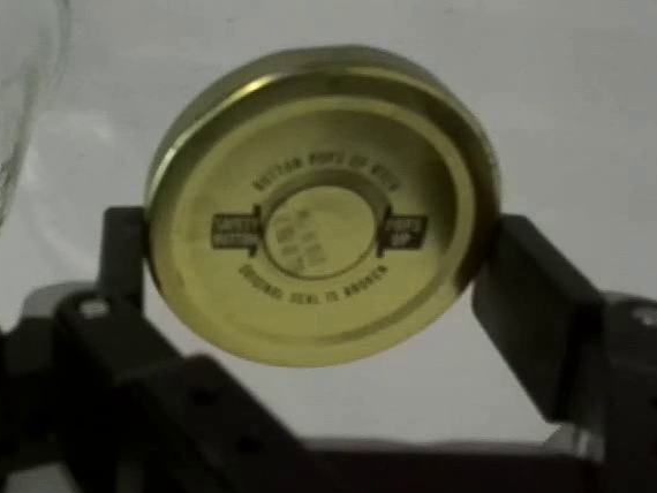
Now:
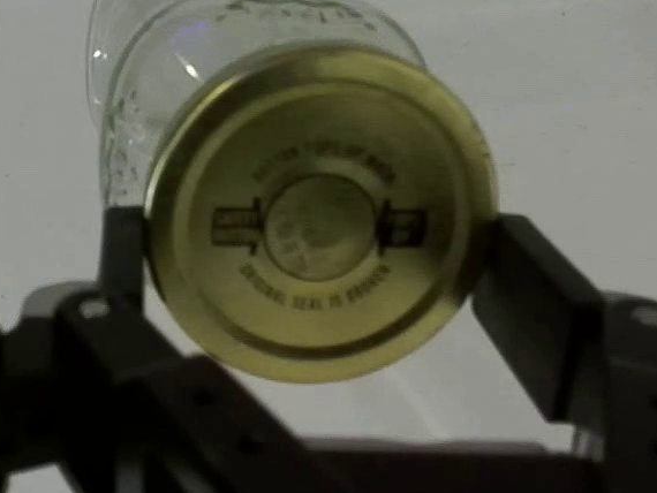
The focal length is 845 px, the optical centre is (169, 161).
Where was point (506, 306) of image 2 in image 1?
on the gripper
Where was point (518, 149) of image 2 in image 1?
hidden
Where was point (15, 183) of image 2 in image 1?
out of view
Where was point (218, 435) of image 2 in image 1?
on the gripper
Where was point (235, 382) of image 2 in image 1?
on the gripper
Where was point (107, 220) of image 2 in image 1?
on the gripper
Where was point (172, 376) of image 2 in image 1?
on the gripper
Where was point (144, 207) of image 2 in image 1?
on the gripper
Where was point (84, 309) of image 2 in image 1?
on the gripper
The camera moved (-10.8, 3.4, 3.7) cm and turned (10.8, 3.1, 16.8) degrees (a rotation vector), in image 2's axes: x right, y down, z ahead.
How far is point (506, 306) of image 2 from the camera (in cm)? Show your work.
In image 1: it moves with the camera, so can't triangulate
Depth ≈ 15.2 cm
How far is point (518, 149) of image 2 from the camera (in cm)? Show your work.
In image 1: hidden, so can't triangulate
Depth ≈ 36.3 cm
